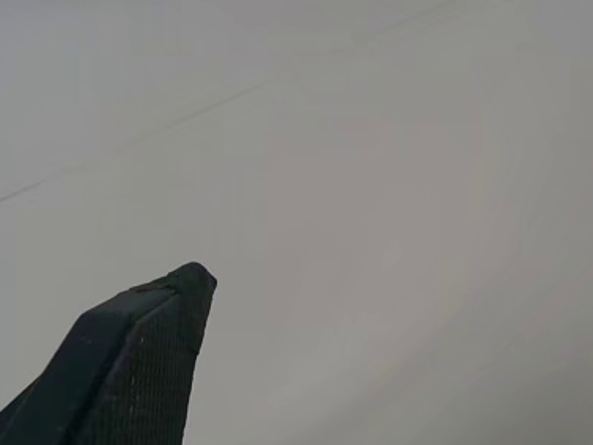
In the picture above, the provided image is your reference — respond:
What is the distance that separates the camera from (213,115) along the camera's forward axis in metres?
0.315

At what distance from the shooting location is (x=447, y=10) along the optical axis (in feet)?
1.108

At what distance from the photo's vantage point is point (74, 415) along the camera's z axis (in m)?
0.062

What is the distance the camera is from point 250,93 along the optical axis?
0.321m

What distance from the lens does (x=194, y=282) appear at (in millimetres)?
97

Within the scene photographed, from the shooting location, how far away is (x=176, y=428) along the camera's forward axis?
0.087 meters
